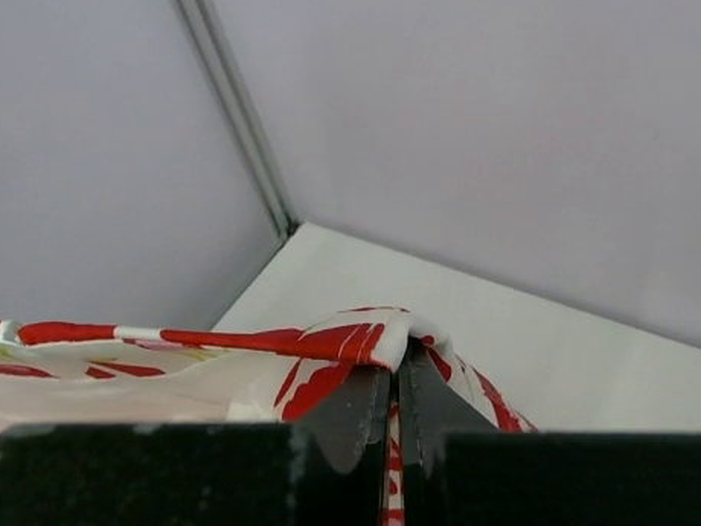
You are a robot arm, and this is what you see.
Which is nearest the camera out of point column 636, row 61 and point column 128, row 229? Point column 636, row 61 is closer to the camera.
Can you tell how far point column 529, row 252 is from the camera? I'd say 69.6 centimetres.
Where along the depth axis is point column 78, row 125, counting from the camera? The depth is 62.9 centimetres.
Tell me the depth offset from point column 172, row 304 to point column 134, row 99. Just about -13.8 centimetres.
